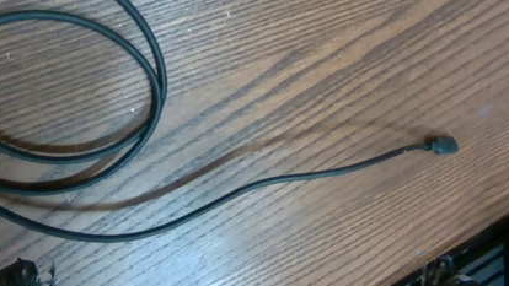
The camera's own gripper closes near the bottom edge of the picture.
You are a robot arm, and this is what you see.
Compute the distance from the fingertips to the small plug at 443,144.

approx. 9.3 inches

